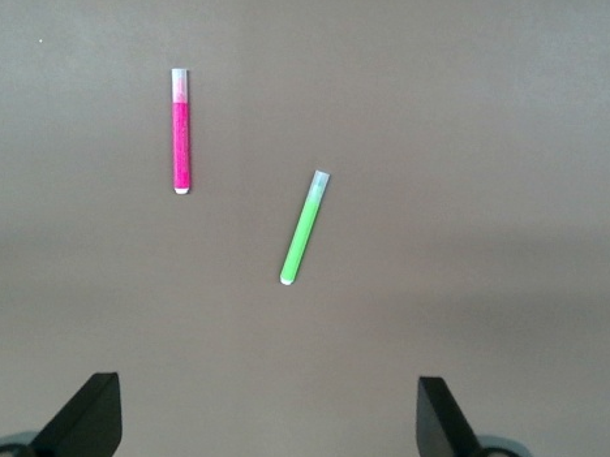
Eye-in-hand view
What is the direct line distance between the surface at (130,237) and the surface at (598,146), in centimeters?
52.8 centimeters

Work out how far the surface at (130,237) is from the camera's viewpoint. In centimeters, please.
57.0 centimeters

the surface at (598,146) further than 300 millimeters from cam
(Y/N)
Y

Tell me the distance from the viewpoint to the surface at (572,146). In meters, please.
0.543 meters

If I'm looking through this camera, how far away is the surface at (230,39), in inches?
20.6 inches

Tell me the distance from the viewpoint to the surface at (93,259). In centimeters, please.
57.6 centimeters

